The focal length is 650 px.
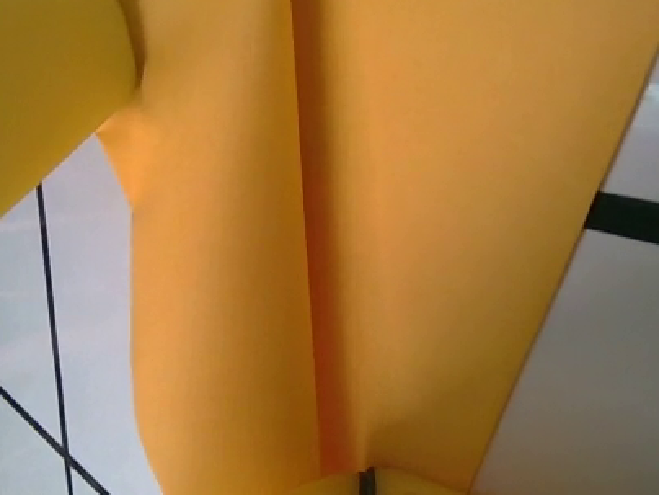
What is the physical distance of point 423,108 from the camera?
74 mm

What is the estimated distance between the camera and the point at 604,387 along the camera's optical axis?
66 mm

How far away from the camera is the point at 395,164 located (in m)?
0.078

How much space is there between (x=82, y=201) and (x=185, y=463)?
0.067 m

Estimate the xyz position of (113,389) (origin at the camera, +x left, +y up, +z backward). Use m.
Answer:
(0.051, -0.034, -0.154)

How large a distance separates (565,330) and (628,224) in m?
0.014

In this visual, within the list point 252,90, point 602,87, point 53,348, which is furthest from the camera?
point 53,348

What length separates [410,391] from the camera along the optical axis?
84 mm

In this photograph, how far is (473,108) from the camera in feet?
0.230

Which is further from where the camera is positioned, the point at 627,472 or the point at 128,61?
the point at 128,61

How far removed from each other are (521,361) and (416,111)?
0.102 ft

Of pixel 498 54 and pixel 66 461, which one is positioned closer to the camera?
pixel 498 54

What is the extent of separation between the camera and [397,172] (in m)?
0.078

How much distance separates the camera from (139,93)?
3.87 inches

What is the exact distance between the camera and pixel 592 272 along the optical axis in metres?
0.065

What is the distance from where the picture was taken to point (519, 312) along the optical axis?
72mm

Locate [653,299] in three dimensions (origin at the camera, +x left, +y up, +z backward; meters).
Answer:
(-0.031, -0.005, -0.061)

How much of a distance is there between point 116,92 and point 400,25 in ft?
0.144

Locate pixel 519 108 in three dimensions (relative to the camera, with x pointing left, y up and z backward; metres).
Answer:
(-0.020, 0.014, -0.067)

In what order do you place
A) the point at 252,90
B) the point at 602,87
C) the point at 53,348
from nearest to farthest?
the point at 602,87 → the point at 252,90 → the point at 53,348

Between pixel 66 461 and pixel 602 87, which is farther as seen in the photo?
pixel 66 461

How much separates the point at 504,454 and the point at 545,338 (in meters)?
0.017

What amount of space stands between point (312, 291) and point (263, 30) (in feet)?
0.117
